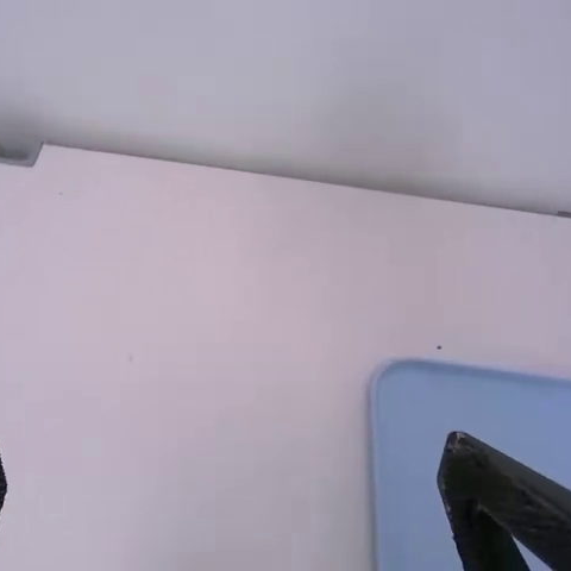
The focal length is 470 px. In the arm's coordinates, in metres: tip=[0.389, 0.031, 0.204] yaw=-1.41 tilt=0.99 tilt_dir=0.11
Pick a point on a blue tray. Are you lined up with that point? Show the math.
Blue tray: at (539, 419)
Spot straight below the gripper: (195, 532)
Gap right in the picture ≈ 0.265 m
Gap up in the picture ≈ 0.077 m
Picture right, in the arm's axes = (cos(yaw), sin(yaw)) = (cos(-1.41), sin(-1.41)) = (0.160, -0.987)
Picture up, in the arm's axes = (-sin(yaw), cos(yaw)) = (0.987, 0.160)
Move = gap right × picture right + gap up × picture up = 0.265 × (0.160, -0.987) + 0.077 × (0.987, 0.160) = (0.118, -0.249) m
Target = tip + move = (0.389, 0.031) + (0.118, -0.249) = (0.507, -0.218) m
Length of the move = √(0.118² + (-0.249)²) = 0.276 m
Lined up (within 0.02 m)? 0.276 ≥ 0.02, so no
